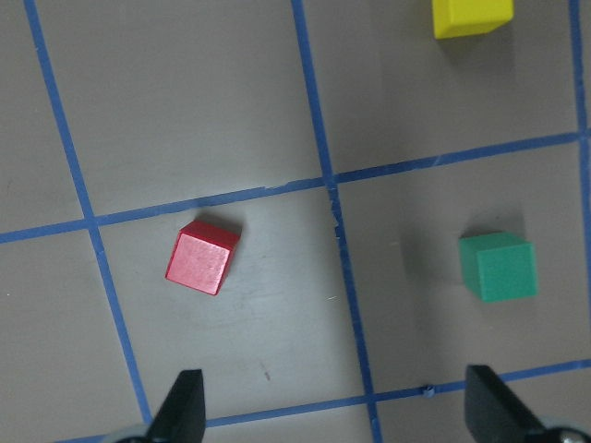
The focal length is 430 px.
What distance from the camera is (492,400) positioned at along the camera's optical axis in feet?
0.406

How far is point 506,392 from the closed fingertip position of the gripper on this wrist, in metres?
0.061

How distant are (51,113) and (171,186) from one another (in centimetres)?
13.0

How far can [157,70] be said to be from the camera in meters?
0.394

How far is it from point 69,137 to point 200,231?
15.7 centimetres

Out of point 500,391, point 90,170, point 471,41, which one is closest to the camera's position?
point 500,391

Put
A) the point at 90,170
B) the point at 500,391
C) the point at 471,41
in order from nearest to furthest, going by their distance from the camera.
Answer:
the point at 500,391 < the point at 471,41 < the point at 90,170

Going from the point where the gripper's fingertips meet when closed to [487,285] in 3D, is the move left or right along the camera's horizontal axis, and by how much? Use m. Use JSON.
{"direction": "right", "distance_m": 0.154}

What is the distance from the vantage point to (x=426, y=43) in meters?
0.387

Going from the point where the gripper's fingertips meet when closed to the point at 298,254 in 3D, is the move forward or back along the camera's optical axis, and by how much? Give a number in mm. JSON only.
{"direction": "forward", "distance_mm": 267}

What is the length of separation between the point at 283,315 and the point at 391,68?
0.261m

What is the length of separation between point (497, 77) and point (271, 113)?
8.24 inches

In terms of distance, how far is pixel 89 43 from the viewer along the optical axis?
39.0 centimetres

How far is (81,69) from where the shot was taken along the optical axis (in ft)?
1.295

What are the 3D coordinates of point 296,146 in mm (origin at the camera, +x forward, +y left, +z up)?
(406, 1, 73)

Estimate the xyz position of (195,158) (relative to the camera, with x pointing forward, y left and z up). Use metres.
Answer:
(0.410, 0.098, 0.062)

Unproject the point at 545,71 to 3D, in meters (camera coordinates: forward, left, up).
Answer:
(0.390, -0.226, 0.139)

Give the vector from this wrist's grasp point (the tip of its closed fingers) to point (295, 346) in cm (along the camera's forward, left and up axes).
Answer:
(28.6, 1.5, -7.1)

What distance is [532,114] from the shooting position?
1.304 ft

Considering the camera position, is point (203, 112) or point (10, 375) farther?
point (10, 375)

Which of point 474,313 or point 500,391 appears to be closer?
point 500,391

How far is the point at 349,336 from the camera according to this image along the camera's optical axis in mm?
443

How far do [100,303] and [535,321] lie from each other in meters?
0.445

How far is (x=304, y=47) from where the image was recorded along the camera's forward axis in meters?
0.389

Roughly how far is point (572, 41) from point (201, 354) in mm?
467

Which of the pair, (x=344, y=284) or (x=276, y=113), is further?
(x=344, y=284)

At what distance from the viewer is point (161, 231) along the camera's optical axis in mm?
425
